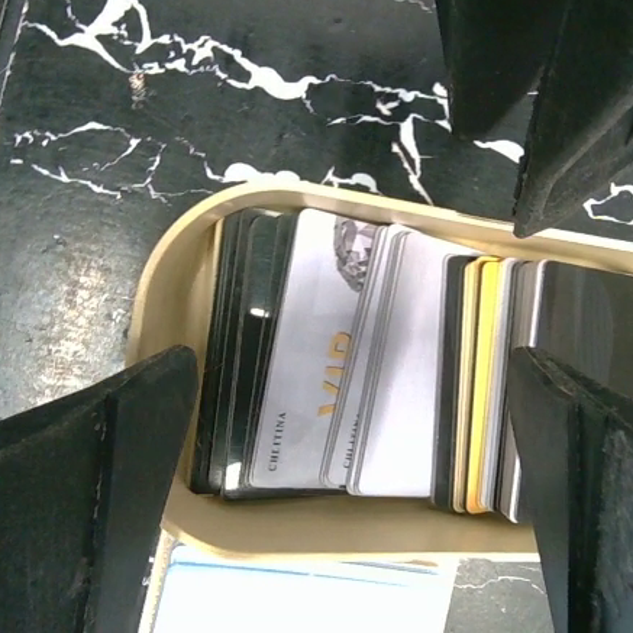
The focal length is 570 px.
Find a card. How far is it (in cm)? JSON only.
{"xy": [330, 249], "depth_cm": 17.7}
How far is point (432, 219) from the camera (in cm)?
17.3
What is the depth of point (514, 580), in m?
0.218
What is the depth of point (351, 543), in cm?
16.0
